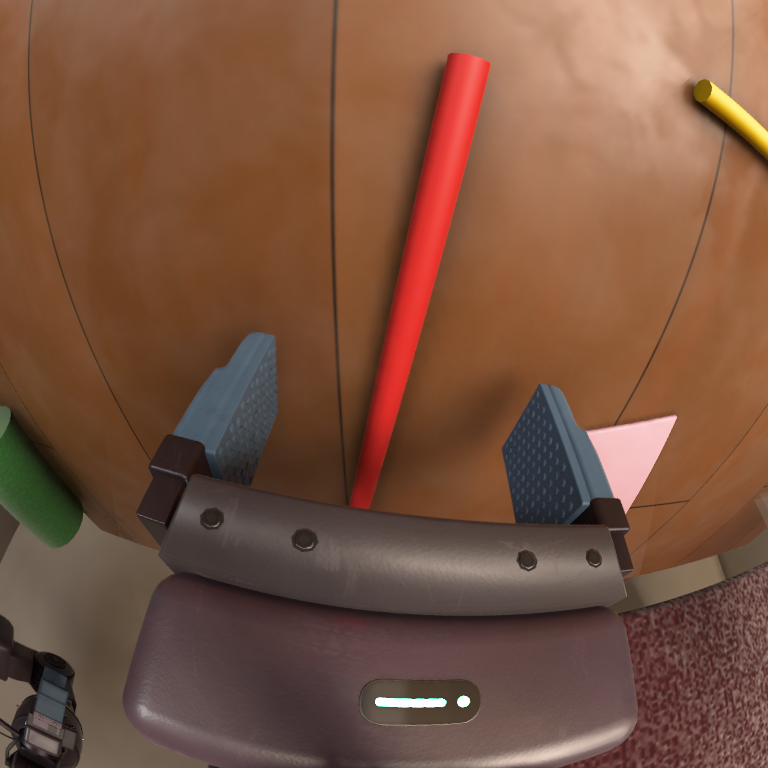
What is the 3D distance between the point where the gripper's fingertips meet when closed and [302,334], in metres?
0.046

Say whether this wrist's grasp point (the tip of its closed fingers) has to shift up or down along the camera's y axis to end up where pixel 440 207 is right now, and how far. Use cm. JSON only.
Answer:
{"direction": "up", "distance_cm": 5.5}

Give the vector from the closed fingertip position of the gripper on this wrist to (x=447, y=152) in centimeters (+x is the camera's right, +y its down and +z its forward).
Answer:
(1.0, -6.8, -5.0)

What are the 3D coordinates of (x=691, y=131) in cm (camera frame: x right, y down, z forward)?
(10.7, -8.8, 6.8)

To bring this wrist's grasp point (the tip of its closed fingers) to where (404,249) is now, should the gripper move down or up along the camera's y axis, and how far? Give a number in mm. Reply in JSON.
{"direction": "up", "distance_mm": 47}

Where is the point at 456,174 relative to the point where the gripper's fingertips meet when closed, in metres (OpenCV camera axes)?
(0.013, -0.063, -0.046)

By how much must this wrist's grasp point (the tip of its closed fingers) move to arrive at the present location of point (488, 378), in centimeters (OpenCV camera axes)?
(3.7, -0.8, 1.3)

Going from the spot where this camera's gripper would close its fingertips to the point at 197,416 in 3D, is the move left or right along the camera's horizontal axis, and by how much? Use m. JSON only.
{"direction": "left", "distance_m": 0.054}

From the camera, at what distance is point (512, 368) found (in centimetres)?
14.0

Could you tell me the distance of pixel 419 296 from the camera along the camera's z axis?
11.0cm

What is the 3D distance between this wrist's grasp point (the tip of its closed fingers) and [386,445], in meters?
0.037

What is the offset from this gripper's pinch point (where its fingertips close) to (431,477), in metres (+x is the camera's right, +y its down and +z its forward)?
(0.019, 0.046, 0.059)

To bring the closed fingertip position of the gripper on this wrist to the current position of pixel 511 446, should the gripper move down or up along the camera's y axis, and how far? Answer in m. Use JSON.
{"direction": "down", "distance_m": 0.020}

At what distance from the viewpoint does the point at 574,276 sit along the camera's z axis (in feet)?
0.367

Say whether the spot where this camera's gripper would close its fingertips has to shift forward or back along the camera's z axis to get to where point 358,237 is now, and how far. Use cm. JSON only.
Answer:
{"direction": "back", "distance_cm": 2.1}

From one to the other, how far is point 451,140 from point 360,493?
6.51 inches

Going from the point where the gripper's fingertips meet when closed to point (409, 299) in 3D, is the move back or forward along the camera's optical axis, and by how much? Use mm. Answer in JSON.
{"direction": "back", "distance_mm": 20}

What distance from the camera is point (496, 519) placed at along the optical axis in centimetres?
21.9
